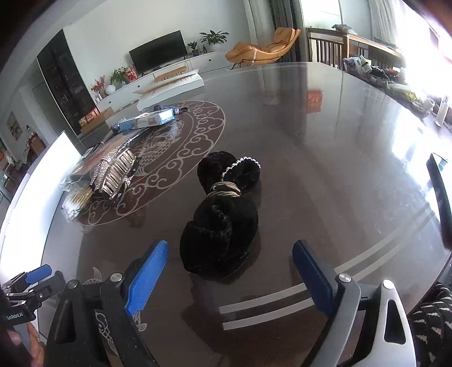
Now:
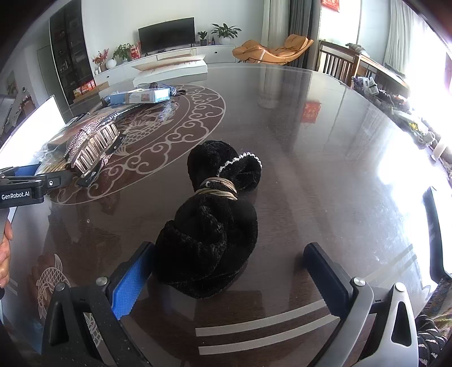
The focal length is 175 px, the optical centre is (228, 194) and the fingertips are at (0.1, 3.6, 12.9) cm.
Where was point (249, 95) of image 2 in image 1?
[250, 97]
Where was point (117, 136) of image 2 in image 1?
[134, 160]
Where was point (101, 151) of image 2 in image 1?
[123, 175]
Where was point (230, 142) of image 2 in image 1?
[231, 149]
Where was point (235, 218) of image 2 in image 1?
[239, 211]
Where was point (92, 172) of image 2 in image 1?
[118, 193]
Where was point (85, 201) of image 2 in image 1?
[116, 219]
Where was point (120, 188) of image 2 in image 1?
[145, 204]
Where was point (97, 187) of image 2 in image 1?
[124, 206]
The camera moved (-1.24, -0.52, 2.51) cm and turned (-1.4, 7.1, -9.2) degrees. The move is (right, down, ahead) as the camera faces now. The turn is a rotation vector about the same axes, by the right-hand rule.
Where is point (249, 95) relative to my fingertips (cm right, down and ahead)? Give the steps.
In image 1: (250, 97)
Lens distortion: too large to triangulate
Estimated depth ≈ 26.3 cm
Right of the camera ≈ 3.5 cm
Down from the camera ≈ -17.0 cm
From the fingertips = (right, down, depth) − fingertips = (3.5, -17.0, 26.3) − (0.1, 3.6, 12.9) = (3.4, -20.6, 13.4) cm
Between the fingers? no
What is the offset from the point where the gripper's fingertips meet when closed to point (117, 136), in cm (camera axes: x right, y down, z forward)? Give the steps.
In image 1: (134, 160)
Lens distortion: too large to triangulate
Estimated depth ≈ 16.8 cm
Right of the camera ≈ -13.3 cm
Down from the camera ≈ -6.9 cm
From the fingertips = (right, down, depth) − fingertips = (-13.3, -6.9, 16.8) − (0.1, 3.6, 12.9) = (-13.4, -10.5, 3.9) cm
Between the fingers? no
